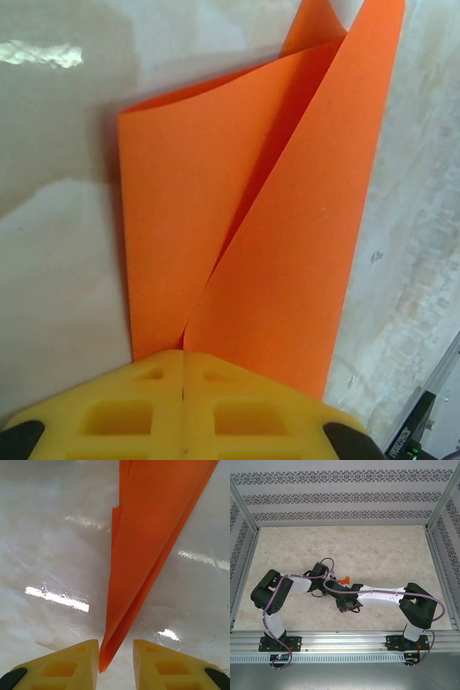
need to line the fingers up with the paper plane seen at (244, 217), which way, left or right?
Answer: right
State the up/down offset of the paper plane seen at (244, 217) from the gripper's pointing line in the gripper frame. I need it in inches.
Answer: up 1 in
